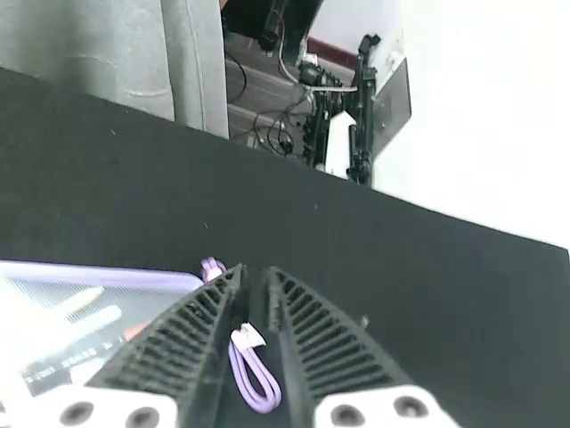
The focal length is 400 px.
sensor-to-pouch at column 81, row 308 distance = 34.5 cm
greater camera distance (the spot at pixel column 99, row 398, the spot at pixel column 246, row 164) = The spot at pixel column 246, row 164
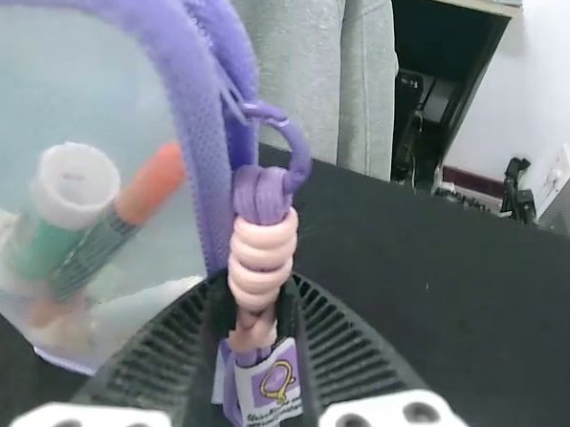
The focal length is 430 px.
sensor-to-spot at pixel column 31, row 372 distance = 23.3 cm
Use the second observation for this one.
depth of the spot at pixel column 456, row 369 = 26.0 cm
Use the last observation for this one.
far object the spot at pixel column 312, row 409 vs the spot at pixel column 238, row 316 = The spot at pixel column 238, row 316
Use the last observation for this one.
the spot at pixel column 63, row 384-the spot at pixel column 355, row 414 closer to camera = The spot at pixel column 355, row 414
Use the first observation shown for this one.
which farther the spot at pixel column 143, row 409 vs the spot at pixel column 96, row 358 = The spot at pixel column 96, row 358
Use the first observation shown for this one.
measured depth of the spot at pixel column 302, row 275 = 40.7 cm
